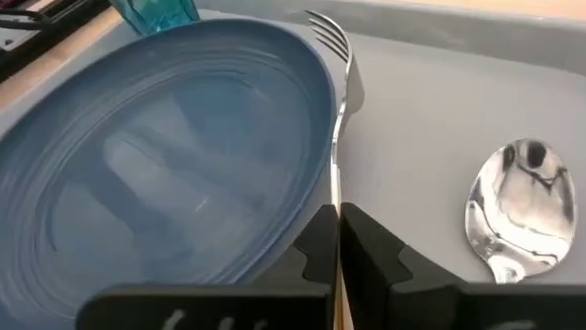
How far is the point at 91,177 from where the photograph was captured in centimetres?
20.6

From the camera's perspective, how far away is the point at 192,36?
0.221 metres

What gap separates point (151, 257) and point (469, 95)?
19.8 centimetres

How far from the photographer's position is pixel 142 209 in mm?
187

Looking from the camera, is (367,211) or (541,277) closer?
(541,277)

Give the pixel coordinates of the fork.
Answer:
(335, 170)

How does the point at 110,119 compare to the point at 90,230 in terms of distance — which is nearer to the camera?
the point at 90,230

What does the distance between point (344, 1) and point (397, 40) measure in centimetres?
5.1

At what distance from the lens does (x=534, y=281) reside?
0.417 ft

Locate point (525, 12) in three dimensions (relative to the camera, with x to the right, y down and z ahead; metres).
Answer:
(0.161, -0.105, 0.220)

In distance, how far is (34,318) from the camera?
0.154 metres

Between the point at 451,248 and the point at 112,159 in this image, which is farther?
the point at 112,159

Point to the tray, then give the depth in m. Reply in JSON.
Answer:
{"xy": [421, 129], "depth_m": 0.185}

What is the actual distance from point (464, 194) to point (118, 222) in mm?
184

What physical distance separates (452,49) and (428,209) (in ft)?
0.399

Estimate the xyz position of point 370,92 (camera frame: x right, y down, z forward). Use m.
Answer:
(0.051, -0.047, 0.212)

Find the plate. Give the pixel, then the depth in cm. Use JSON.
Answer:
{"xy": [150, 159], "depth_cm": 20.4}

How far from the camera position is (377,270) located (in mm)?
64

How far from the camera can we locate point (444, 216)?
0.153 m

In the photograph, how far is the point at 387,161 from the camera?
17.9 cm
